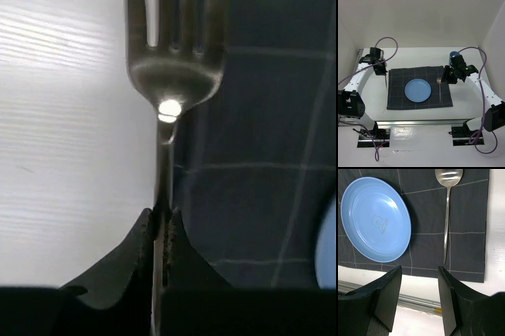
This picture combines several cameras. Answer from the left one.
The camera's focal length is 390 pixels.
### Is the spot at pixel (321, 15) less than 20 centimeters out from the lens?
No.

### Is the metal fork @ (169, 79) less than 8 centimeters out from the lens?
No.

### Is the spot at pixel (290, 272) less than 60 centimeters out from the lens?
Yes.

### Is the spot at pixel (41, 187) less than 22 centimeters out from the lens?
No.

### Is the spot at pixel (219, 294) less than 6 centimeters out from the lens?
Yes.

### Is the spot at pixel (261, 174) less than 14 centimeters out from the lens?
No.

